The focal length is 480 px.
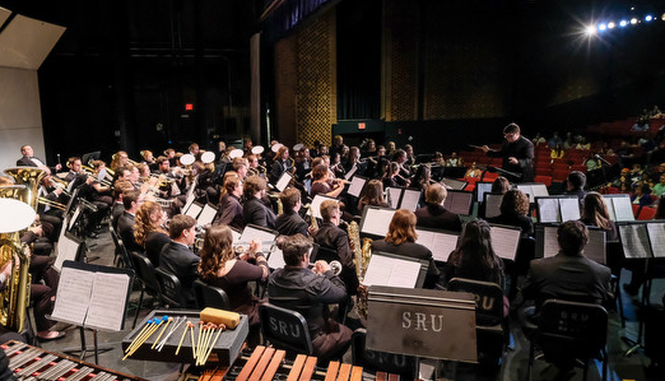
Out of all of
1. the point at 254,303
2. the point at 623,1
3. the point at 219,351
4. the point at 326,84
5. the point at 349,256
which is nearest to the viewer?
the point at 219,351

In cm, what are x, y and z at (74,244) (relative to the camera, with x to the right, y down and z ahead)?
(-239, 50, 431)

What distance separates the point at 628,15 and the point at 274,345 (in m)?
22.4

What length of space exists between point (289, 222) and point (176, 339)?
114 inches

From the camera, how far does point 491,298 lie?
13.5 ft

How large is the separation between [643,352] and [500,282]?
1.65 metres

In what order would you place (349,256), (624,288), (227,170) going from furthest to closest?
(227,170) → (624,288) → (349,256)

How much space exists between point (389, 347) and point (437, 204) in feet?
11.0

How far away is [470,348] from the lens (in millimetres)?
2563

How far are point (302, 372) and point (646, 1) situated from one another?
856 inches

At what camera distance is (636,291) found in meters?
6.19

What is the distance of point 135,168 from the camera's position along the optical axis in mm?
8250

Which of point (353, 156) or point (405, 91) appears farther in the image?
point (405, 91)

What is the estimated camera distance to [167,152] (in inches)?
475

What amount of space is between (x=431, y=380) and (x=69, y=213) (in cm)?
509

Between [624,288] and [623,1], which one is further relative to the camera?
[623,1]

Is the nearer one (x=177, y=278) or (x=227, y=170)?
(x=177, y=278)

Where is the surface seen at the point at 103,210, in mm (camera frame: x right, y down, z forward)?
(-4434, 398, 9044)

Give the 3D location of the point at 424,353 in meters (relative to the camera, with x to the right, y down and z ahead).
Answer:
(0.49, 0.88, 2.65)

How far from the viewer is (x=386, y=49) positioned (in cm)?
1664

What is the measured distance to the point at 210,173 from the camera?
984 centimetres

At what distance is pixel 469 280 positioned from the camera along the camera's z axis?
4057 mm

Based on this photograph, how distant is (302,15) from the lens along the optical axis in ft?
33.7
